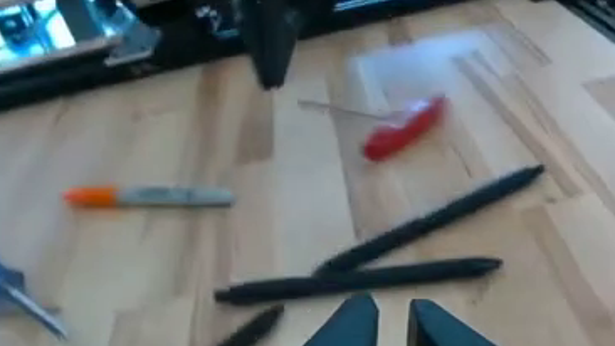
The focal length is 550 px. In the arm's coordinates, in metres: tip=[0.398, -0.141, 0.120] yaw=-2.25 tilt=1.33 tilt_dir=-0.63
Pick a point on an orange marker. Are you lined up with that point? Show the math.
Orange marker: pixel (81, 197)
Spot straight below the gripper: below the picture
Gap right in the picture ≈ -0.216 m
Gap up in the picture ≈ 0.253 m
Picture right, in the arm's axes = (cos(yaw), sin(yaw)) = (cos(-2.25), sin(-2.25)) = (-0.628, -0.778)
Picture up, in the arm's axes = (-sin(yaw), cos(yaw)) = (0.778, -0.628)
Move = gap right × picture right + gap up × picture up = -0.216 × (-0.628, -0.778) + 0.253 × (0.778, -0.628) = (0.332, 0.009) m
Goal = tip + move = (0.398, -0.141) + (0.332, 0.009) = (0.730, -0.132) m
Distance to move = √(0.332² + 0.009²) = 0.332 m
Lined up (within 0.02 m)? 0.332 ≥ 0.02, so no
